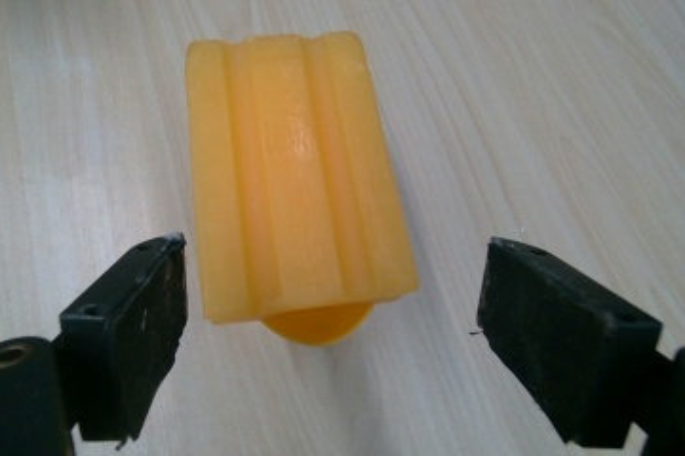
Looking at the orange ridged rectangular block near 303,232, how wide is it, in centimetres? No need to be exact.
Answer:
7 centimetres
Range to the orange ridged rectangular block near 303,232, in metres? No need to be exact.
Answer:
0.14 metres
